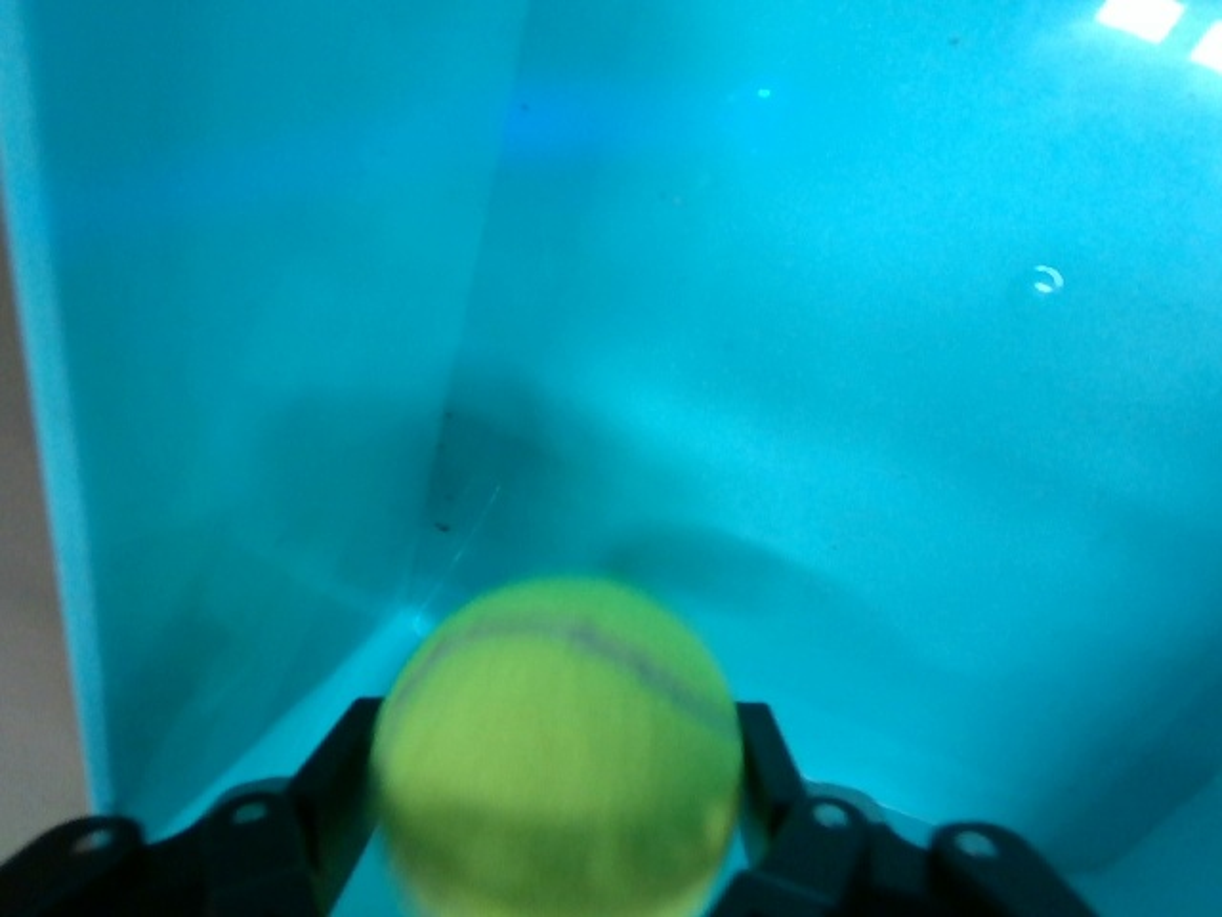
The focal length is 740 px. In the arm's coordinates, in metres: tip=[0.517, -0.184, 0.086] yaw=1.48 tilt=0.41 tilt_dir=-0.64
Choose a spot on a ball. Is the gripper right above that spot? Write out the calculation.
Ball: at (558, 747)
Where the gripper would land: (615, 594)
Error right in the picture ≈ 0.006 m, ignoring height (the point only appears left of the landing spot because of the viewpoint)
Error up in the picture ≈ 0.021 m, ignoring height (the point only appears below the landing spot because of the viewpoint)
Picture right, in the arm's axes = (cos(yaw), sin(yaw)) = (cos(1.48), sin(1.48)) = (0.091, 0.996)
Picture up, in the arm's axes = (-sin(yaw), cos(yaw)) = (-0.996, 0.091)
Move = error right · picture right + error up · picture up = 0.006 · (0.091, 0.996) + 0.021 · (-0.996, 0.091) = (-0.020, 0.008) m
Target = tip + move = (0.517, -0.184) + (-0.020, 0.008) = (0.497, -0.176) m
Length of the move = √((-0.020)² + 0.008²) = 0.022 m
Lined up (within 0.02 m)? 0.022 ≥ 0.02, so no
